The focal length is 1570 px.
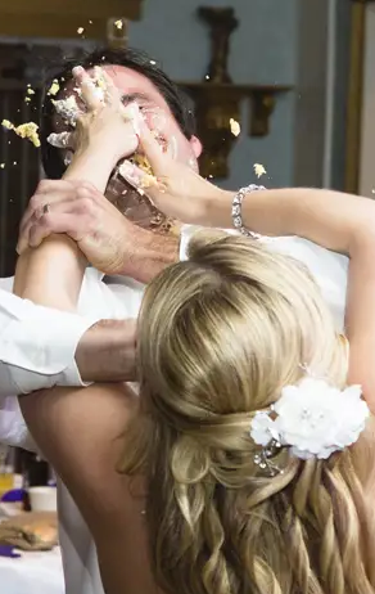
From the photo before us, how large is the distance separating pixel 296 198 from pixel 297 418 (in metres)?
0.39

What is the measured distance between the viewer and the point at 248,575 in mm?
1233

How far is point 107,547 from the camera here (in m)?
1.37

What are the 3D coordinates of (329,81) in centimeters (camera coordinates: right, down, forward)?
(61, -92, 680)

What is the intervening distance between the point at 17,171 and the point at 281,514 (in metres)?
5.93

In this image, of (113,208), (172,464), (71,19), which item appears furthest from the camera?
(71,19)

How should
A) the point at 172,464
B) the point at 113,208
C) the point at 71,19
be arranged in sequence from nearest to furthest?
the point at 172,464
the point at 113,208
the point at 71,19

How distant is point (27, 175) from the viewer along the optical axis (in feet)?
23.4

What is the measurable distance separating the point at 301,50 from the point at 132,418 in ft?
19.2

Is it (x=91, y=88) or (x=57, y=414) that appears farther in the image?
(x=91, y=88)

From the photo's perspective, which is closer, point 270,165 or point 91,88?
point 91,88

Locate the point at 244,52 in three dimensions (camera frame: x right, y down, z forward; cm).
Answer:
(25, -109, 704)

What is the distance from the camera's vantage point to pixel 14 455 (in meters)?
4.31

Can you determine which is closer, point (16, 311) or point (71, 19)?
point (16, 311)

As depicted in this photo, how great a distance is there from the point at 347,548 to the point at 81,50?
76cm

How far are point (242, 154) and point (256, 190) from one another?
5.48m

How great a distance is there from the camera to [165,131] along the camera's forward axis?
1712mm

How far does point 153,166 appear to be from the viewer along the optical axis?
1634 mm

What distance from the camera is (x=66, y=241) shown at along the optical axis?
150cm

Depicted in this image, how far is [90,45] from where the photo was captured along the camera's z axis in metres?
1.83

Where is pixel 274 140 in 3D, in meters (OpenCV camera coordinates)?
(0.39, -0.70, 7.06)

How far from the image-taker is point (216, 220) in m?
1.59

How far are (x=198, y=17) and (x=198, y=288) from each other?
231 inches
